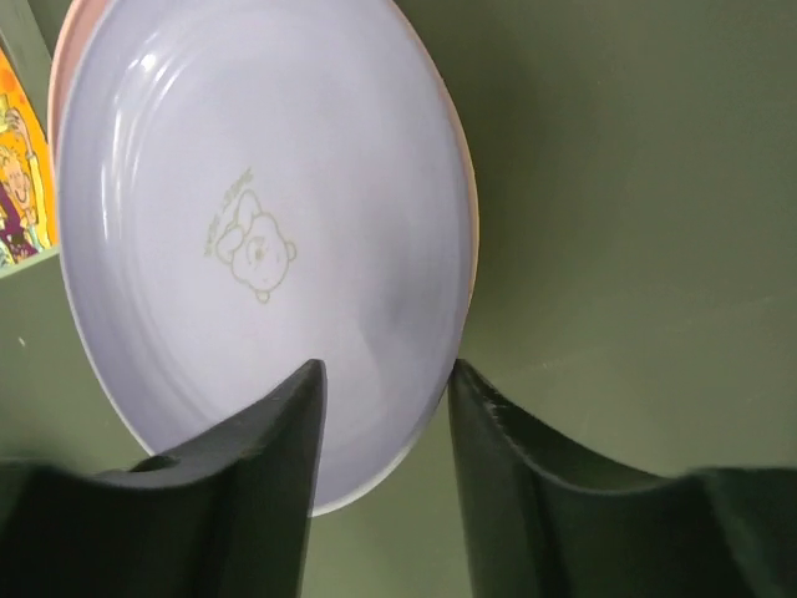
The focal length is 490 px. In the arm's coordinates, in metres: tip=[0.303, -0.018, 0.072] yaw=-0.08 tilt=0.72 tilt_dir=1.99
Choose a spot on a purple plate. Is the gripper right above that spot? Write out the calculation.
Purple plate: at (249, 224)
Spot straight below the gripper: (409, 348)
Gap right in the image ≈ -0.071 m
Gap up in the image ≈ 0.038 m
Image right, in the arm's axes = (cos(yaw), sin(yaw)) = (cos(-0.08), sin(-0.08)) = (0.997, -0.080)
Image up, in the arm's axes = (-sin(yaw), cos(yaw)) = (0.080, 0.997)
Move = gap right × image right + gap up × image up = -0.071 × (0.997, -0.080) + 0.038 × (0.080, 0.997) = (-0.068, 0.044) m
New position = tip + move = (0.303, -0.018) + (-0.068, 0.044) = (0.235, 0.026) m
Length of the move = √((-0.068)² + 0.044²) = 0.081 m
Lined up (within 0.02 m)? 0.081 ≥ 0.02, so no
